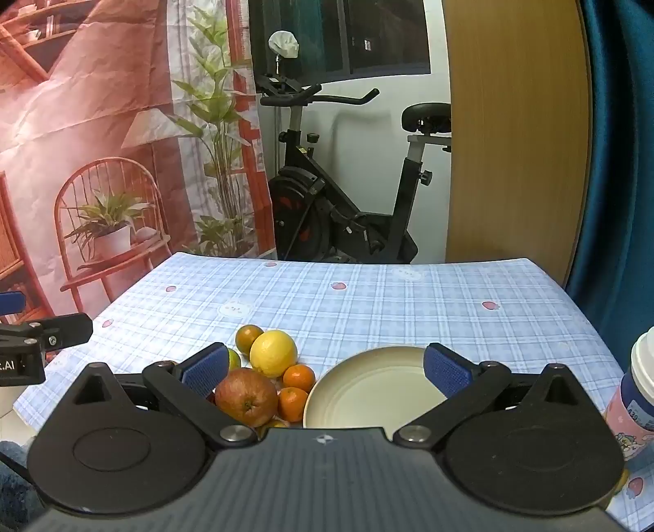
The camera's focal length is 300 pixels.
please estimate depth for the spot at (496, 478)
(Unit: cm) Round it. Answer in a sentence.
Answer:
The range from the camera to the spot at (496, 478) is 4 cm.
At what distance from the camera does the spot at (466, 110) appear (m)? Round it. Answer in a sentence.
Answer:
Seen from the camera, the spot at (466, 110) lies at a depth of 0.51 m.
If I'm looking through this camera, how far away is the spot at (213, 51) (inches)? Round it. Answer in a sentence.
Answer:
The camera is separated from the spot at (213, 51) by 34 in.
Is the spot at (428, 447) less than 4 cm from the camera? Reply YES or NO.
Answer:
NO
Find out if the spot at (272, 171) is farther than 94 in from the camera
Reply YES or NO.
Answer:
NO
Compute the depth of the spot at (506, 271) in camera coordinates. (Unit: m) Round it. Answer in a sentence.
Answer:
In this image, the depth of the spot at (506, 271) is roughly 0.53 m.
